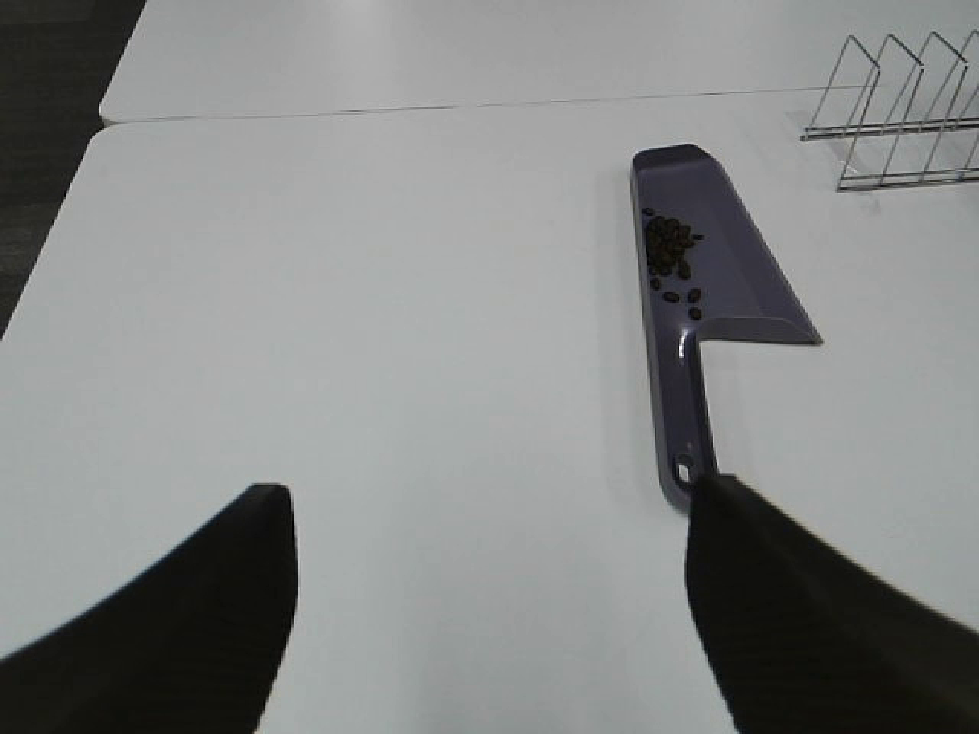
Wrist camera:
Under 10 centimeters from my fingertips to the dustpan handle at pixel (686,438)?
Nope
